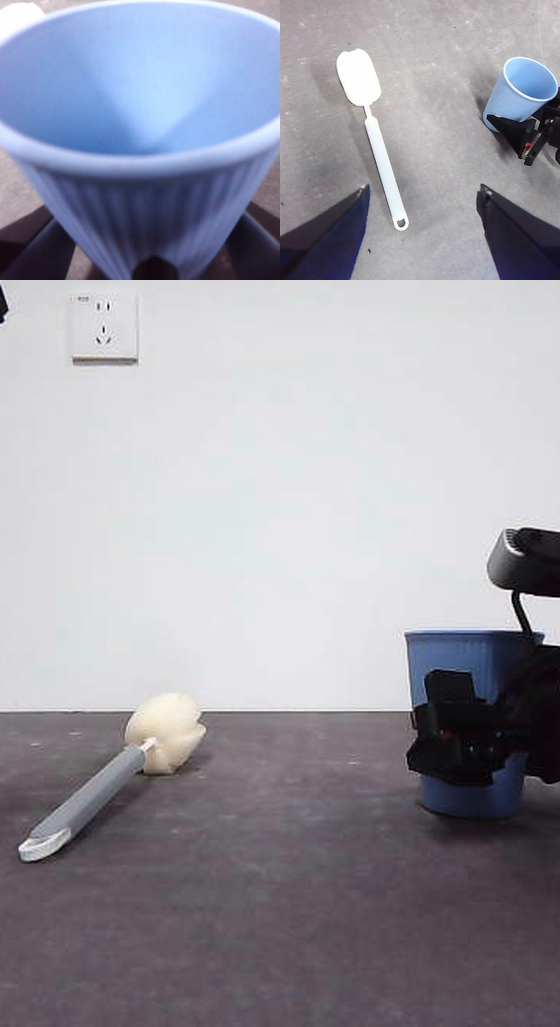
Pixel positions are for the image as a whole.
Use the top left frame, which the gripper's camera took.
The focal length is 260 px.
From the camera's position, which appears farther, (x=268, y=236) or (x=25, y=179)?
(x=25, y=179)

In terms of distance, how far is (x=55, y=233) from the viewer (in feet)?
0.279

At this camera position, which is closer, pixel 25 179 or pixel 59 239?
pixel 59 239

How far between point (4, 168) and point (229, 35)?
0.166 metres

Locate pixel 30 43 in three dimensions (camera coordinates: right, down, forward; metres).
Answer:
(-0.034, -0.030, 0.084)

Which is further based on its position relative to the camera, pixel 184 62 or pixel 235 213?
pixel 184 62

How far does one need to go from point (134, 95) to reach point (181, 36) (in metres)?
0.030

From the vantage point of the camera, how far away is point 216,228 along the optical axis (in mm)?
69

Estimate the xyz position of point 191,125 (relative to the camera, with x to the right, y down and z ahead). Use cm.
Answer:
(2.2, -0.6, 11.3)

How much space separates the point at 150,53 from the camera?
105mm

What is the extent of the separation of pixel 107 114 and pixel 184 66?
0.123 ft

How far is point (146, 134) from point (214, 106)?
3.6 cm

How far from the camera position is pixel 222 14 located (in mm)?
89

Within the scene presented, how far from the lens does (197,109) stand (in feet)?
0.356

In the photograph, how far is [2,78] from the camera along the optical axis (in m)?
0.074

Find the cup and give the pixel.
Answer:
(146,146)

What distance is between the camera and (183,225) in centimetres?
6.2

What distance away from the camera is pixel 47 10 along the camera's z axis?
1.328ft
